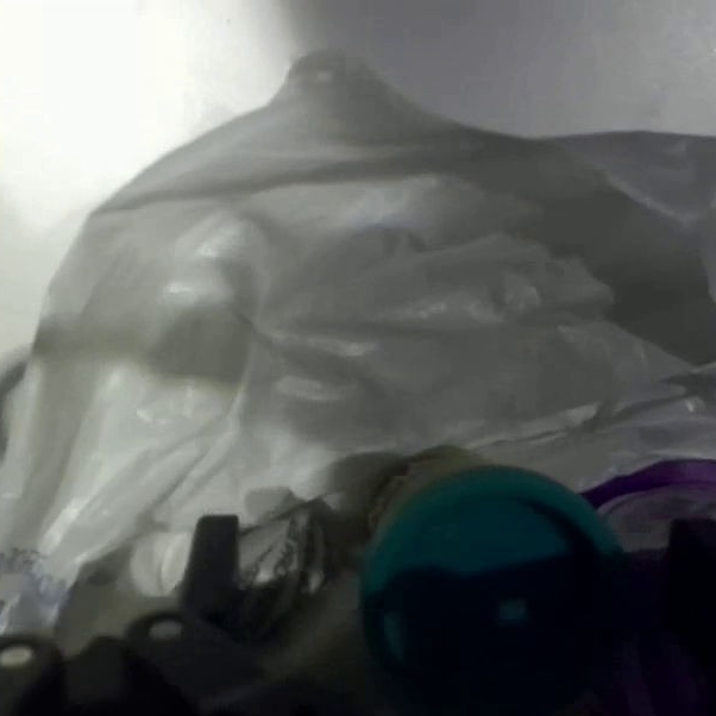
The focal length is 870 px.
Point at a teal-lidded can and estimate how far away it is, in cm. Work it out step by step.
Location: (491, 583)
Endpoints: (360, 572), (607, 642)
Size in the image = sqrt((607 - 360)^2 + (642 - 572)^2) = 257 px
True size: about 4.6 cm
Depth = focal length * true size / size in the image = 870 * 4.6 / 257 = 15.6 cm
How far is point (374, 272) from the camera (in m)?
0.169
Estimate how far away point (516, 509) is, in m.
0.155
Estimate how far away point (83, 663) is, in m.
0.118
